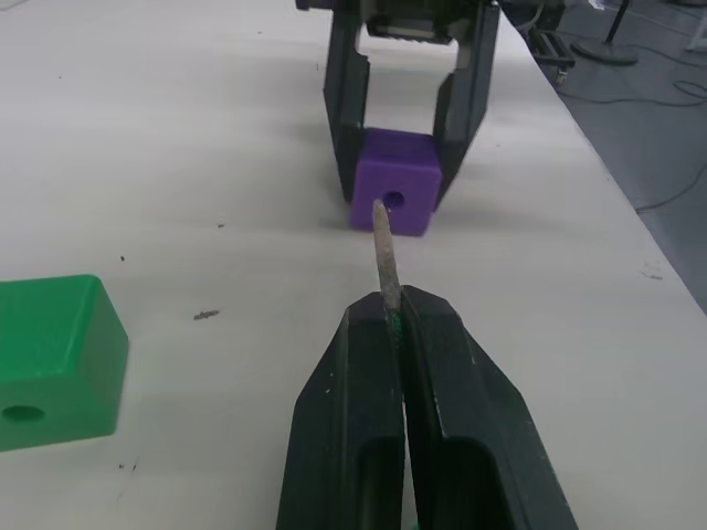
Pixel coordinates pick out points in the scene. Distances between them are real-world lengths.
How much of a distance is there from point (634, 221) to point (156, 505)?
0.20 meters

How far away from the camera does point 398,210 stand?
0.16 metres

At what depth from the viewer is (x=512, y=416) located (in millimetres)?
64

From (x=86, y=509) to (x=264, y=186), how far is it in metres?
0.12

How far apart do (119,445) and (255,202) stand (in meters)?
0.10

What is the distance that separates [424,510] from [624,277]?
133 mm

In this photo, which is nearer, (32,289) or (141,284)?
(32,289)

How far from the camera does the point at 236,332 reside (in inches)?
5.10

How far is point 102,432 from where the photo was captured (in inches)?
4.09

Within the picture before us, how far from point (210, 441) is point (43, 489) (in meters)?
0.04

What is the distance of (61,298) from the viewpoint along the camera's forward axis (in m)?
0.10

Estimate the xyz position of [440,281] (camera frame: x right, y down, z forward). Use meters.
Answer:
(0.030, 0.006, 0.150)

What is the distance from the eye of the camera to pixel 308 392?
0.229ft

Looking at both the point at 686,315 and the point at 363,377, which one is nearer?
the point at 363,377

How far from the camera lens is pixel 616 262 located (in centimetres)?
16.5

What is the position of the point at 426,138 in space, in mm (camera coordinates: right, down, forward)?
(28, -47, 166)

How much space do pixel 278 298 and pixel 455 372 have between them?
83 mm

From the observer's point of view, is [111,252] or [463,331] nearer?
[463,331]

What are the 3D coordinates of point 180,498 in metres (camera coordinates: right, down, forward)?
(-0.039, 0.053, 0.097)

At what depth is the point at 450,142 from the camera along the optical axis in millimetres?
156

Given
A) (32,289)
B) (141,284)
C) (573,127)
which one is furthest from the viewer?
(573,127)

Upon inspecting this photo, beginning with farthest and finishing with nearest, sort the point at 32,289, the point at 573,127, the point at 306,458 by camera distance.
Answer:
the point at 573,127 > the point at 32,289 > the point at 306,458

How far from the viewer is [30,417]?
9.5 centimetres
